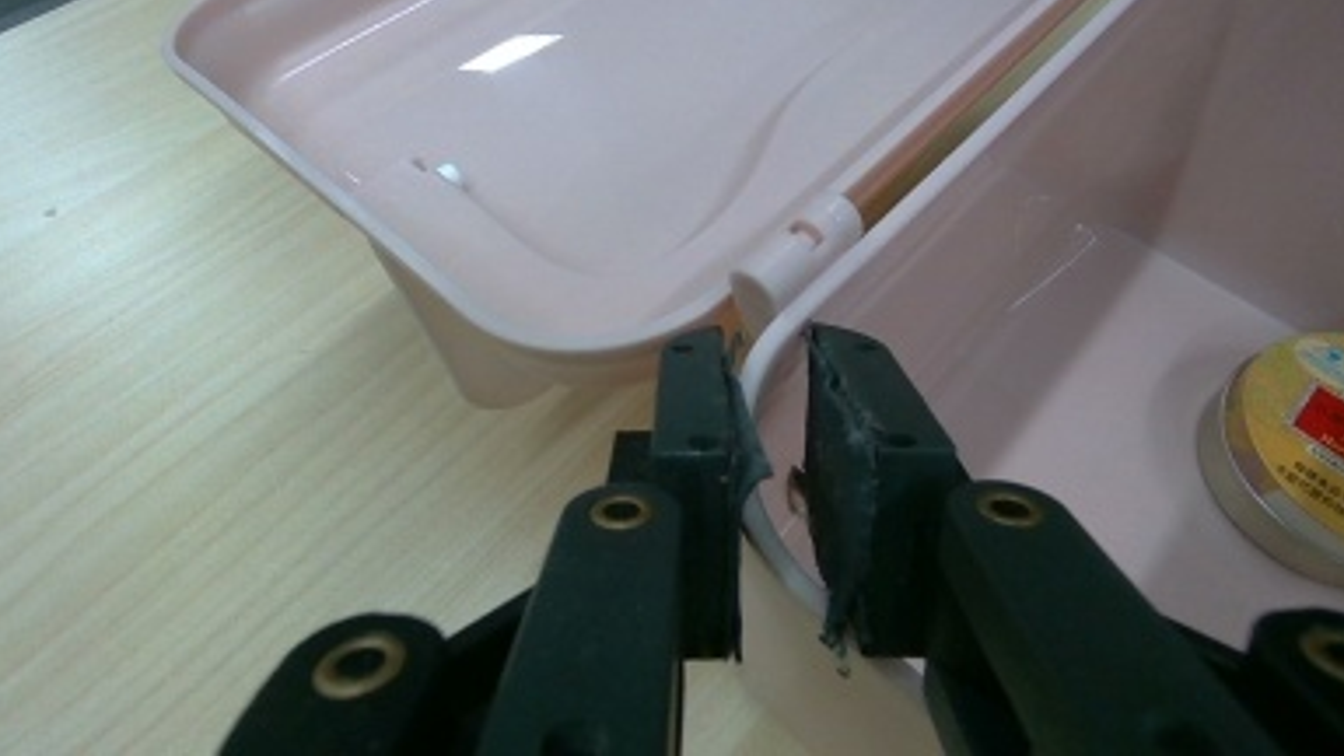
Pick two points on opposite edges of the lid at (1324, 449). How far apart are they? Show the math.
True size ≈ 7.1 cm
Edge pixels: (1324, 334), (1324, 579)
Size in pixels = 579 − 334 = 245 px
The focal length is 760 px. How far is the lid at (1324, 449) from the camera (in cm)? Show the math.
Depth = focal length × true size / size in pixels = 760 × 7.1 / 245 = 22.0 cm
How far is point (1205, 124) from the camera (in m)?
0.229
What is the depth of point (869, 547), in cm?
7.5
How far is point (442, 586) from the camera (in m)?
0.208
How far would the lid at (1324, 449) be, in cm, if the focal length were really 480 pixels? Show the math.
Depth = focal length × true size / size in pixels = 480 × 7.1 / 245 = 13.9 cm
